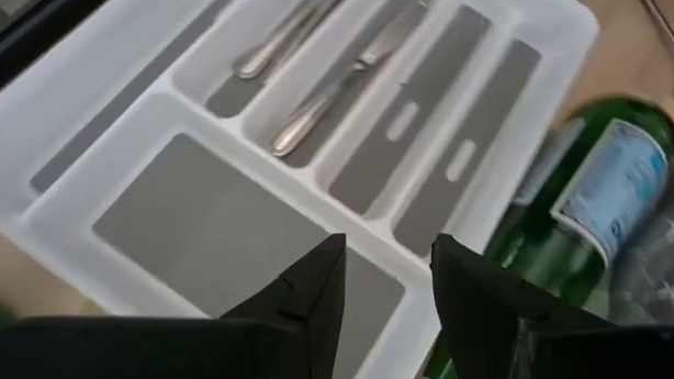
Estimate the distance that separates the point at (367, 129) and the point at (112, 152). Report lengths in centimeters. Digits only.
18
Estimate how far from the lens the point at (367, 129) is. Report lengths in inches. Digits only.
11
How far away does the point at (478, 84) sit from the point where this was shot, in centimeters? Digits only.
31
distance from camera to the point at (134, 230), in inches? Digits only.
10
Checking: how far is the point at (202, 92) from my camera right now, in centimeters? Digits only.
28
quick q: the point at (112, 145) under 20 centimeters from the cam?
nope
